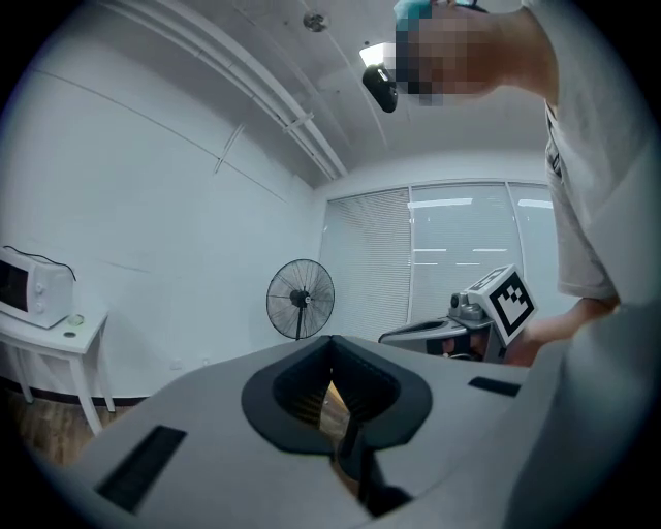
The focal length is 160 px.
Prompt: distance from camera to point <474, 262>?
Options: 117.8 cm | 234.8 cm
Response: 117.8 cm

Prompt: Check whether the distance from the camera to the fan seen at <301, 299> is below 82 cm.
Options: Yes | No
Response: No

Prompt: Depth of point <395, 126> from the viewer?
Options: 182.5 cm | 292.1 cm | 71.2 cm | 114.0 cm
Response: 182.5 cm

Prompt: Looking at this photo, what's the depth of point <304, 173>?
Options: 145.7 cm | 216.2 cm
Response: 216.2 cm

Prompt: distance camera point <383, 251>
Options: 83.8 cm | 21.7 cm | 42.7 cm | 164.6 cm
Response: 164.6 cm

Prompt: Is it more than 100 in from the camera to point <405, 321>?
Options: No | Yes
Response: No

